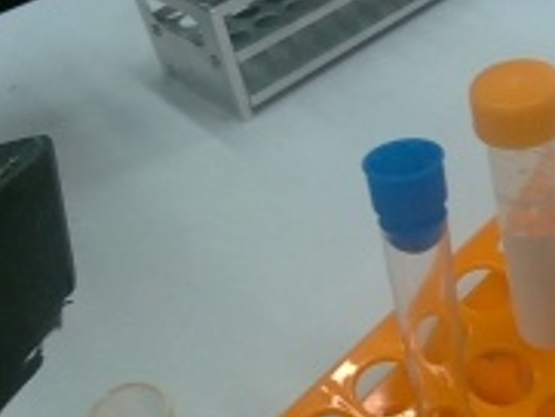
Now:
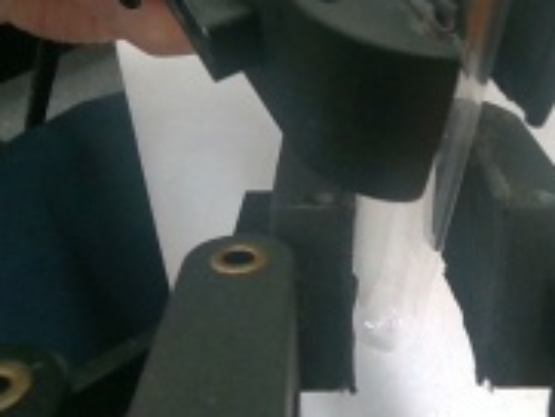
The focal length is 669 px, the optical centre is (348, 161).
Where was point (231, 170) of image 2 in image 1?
out of view
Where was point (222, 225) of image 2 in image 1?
out of view
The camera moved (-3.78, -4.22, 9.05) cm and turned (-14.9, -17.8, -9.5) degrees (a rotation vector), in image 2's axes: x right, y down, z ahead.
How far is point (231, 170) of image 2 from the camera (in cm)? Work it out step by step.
Match in image 1: out of view, so can't triangulate
Depth ≈ 26.4 cm
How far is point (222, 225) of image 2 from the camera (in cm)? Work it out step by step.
Match in image 1: out of view, so can't triangulate
Depth ≈ 24.7 cm
